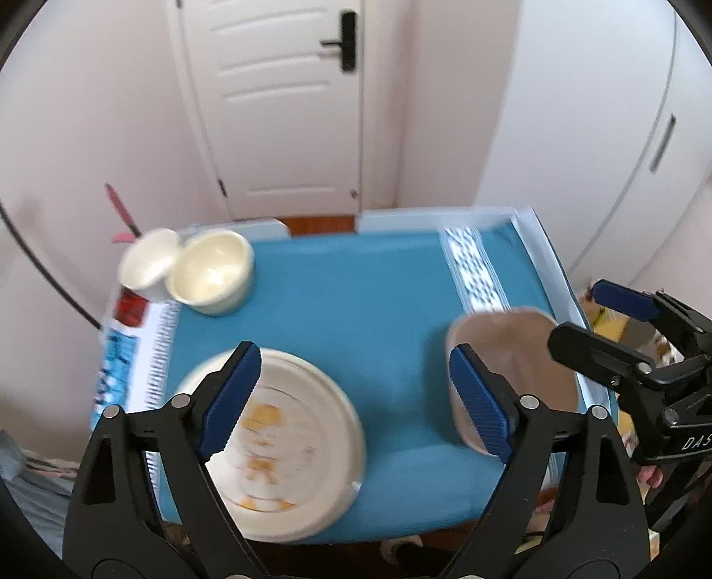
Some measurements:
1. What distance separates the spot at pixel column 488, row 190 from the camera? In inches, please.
about 18.3 in
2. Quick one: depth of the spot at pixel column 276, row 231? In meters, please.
about 0.380 m
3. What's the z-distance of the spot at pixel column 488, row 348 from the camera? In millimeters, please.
about 284 mm
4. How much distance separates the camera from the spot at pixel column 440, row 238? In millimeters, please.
about 399 mm
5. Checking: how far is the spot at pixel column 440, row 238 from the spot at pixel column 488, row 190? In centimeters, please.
about 18.2 cm
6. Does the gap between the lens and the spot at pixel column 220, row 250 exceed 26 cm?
yes
